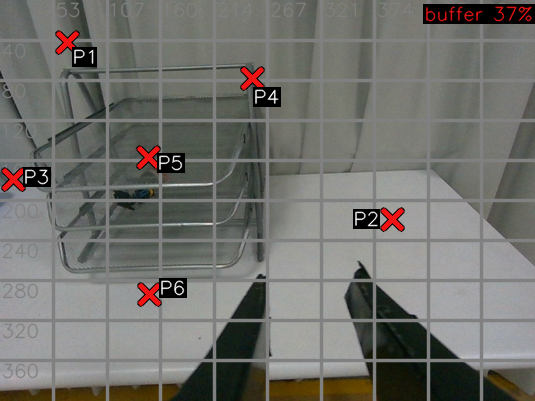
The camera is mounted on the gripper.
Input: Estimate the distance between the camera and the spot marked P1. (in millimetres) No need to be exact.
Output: About 557 mm
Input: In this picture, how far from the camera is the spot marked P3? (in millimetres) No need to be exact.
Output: About 724 mm
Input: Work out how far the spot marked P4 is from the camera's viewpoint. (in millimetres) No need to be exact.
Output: About 467 mm
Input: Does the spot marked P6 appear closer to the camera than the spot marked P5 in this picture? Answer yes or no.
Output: Yes
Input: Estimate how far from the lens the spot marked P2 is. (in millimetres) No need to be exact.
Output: About 589 mm
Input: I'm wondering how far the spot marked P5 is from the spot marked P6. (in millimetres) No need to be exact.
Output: About 294 mm
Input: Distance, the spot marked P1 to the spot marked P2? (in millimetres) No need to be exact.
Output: About 637 mm
